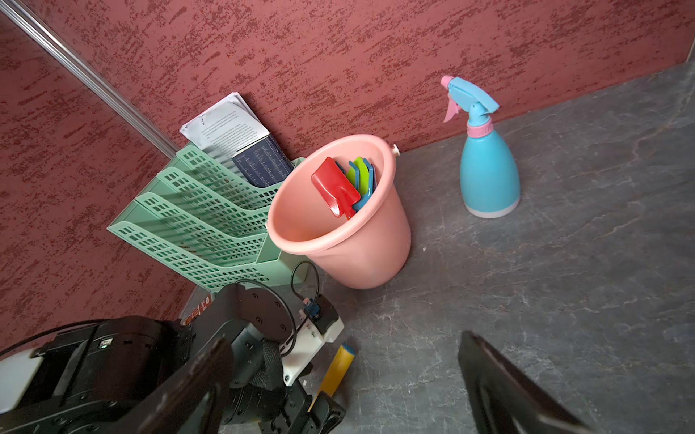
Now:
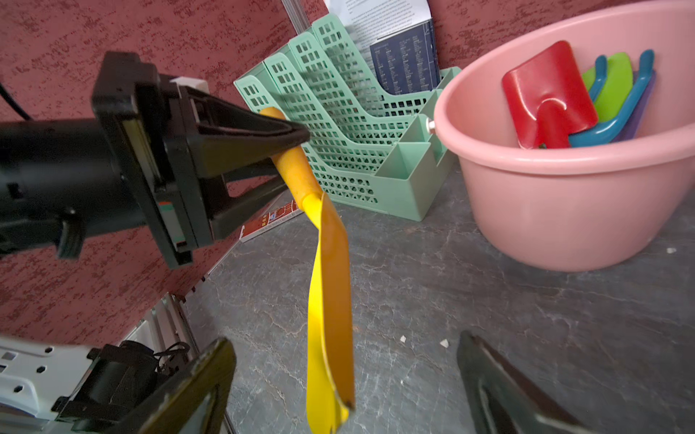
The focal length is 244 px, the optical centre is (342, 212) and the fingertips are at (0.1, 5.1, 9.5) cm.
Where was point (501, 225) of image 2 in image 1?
[339, 274]
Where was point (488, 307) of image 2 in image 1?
[350, 328]
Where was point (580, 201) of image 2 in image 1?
[362, 247]
